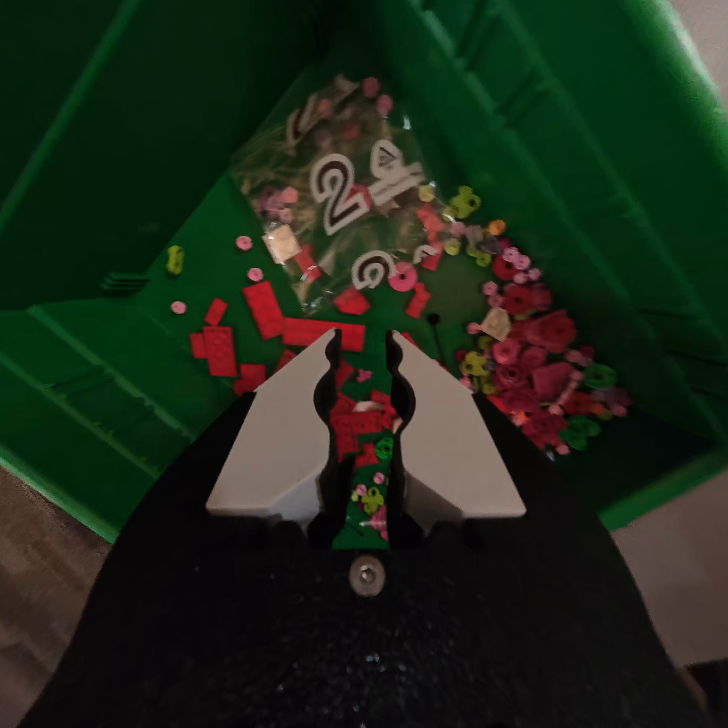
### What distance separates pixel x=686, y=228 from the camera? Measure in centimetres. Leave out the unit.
9

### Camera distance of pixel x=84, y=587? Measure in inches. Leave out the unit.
54

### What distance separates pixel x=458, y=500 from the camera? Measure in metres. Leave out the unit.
0.06

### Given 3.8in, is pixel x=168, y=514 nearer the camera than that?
yep

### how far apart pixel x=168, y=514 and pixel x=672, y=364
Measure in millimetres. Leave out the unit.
191

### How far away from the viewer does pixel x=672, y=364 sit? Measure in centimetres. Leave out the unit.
13

